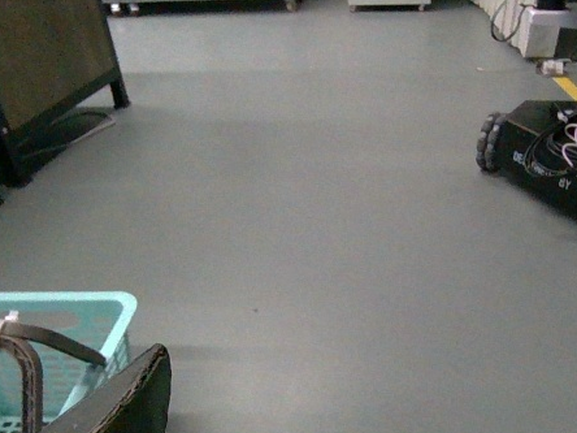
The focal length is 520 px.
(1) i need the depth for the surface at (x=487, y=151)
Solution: It's roughly 128.0 centimeters from the lens.
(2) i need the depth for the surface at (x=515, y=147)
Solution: It's roughly 118.4 centimeters from the lens.
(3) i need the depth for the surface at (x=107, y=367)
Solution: It's roughly 60.6 centimeters from the lens.
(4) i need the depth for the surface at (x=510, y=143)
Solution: It's roughly 120.3 centimeters from the lens.
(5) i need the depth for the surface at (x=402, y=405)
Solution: It's roughly 72.8 centimeters from the lens.
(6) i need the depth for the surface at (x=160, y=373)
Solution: It's roughly 9.5 centimeters from the lens.
